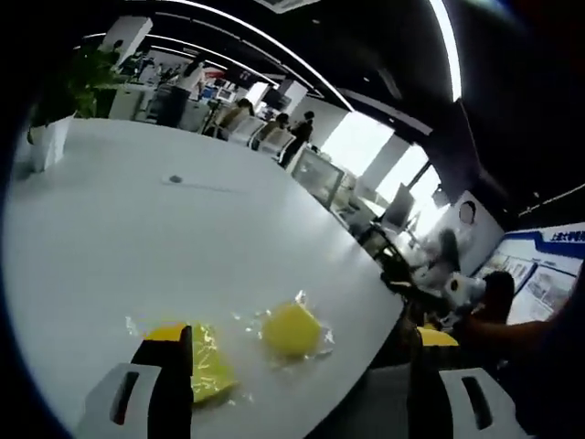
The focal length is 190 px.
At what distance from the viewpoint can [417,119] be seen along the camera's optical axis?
8.718 ft

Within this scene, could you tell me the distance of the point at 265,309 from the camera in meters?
0.298

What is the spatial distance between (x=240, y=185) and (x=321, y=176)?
98.3 cm

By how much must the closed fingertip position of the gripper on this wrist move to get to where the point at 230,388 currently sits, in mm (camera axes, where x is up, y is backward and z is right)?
(-131, -42, -83)

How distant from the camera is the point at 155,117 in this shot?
1.595 meters

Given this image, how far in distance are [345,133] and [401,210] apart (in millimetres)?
4347

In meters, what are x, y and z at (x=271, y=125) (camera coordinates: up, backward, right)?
(1.619, -2.486, -0.443)

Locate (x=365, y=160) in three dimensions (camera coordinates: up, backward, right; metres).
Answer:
(1.814, -4.223, 1.513)

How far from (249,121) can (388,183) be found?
127.50 inches

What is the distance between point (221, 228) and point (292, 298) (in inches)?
8.07

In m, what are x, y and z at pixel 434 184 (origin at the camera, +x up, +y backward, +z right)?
(1.024, -3.068, 2.617)

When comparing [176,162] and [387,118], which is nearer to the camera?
[176,162]

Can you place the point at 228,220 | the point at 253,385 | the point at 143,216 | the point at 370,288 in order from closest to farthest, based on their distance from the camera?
the point at 253,385
the point at 143,216
the point at 228,220
the point at 370,288

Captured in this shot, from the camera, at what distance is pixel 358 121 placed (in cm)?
418.4

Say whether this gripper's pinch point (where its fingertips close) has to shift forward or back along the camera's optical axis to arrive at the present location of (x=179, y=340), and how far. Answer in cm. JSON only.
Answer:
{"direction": "back", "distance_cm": 5.2}

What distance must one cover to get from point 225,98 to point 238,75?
1.402ft

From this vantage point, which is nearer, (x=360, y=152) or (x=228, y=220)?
(x=228, y=220)

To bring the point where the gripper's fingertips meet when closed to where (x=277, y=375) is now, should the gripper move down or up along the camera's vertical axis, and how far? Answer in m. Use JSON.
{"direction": "down", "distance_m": 0.141}

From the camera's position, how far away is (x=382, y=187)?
13.246 ft

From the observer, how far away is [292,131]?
2.910 meters

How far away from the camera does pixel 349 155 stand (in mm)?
4420

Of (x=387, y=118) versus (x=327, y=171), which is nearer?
(x=327, y=171)

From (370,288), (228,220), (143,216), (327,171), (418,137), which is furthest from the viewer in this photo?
(418,137)

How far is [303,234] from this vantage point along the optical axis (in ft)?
1.907

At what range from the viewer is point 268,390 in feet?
0.622

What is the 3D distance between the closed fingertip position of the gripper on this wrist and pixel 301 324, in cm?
16.2

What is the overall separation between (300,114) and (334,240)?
564.7 centimetres
